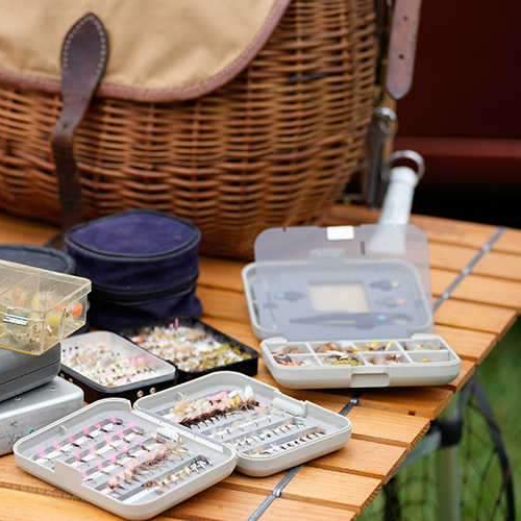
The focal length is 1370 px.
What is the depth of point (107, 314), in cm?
98.4
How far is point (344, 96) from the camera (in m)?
1.050
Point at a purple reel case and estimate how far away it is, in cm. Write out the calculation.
Pixel: (138, 267)
Endpoints: (68, 249), (195, 281)
Apparent size = sqrt((195 - 68)^2 + (281 - 249)^2) = 131 px
Real size ≈ 9.4 cm
Depth = focal length * real size / apparent size = 1370 * 9.4 / 131 = 98.3 cm
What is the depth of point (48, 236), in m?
1.138
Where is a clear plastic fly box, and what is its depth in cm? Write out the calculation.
Pixel: (346, 308)
Endpoints: (244, 271), (459, 358)
Apparent size = sqrt((459 - 244)^2 + (358 - 271)^2) = 232 px
Real size ≈ 16.7 cm
Depth = focal length * real size / apparent size = 1370 * 16.7 / 232 = 98.6 cm
